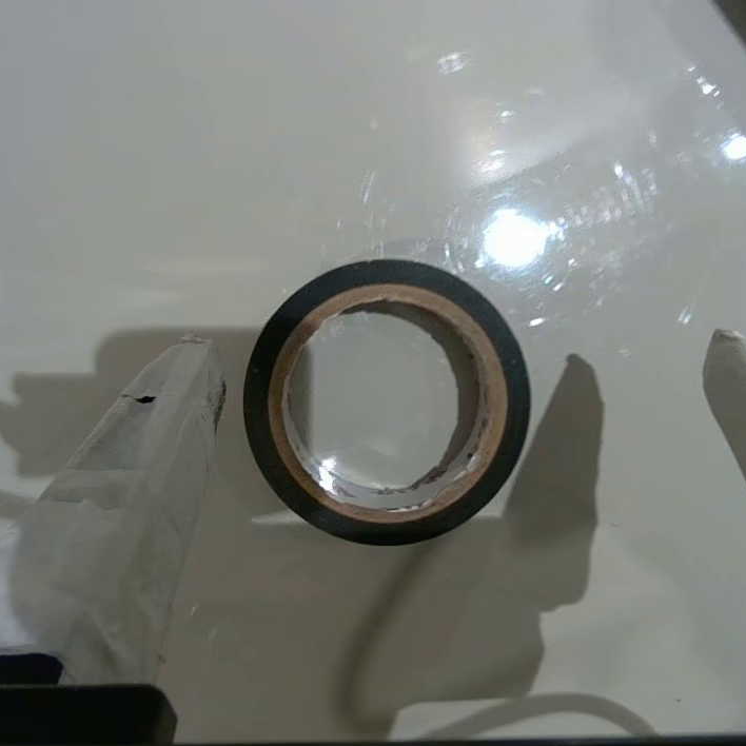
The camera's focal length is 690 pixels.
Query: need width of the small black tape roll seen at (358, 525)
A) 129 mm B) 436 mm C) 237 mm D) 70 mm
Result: D
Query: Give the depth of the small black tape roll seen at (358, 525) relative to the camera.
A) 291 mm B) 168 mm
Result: B
